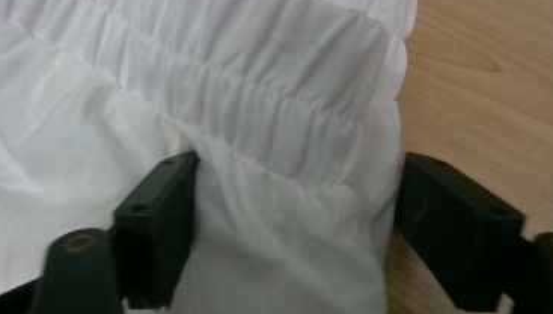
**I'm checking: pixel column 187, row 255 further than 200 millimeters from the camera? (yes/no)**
No

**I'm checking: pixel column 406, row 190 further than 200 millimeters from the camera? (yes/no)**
No

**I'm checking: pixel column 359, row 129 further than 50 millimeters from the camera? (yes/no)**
Yes

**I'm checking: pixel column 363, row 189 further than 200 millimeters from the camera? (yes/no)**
No

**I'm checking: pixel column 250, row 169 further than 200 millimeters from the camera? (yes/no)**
No

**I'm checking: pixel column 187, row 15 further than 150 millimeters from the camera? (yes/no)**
No

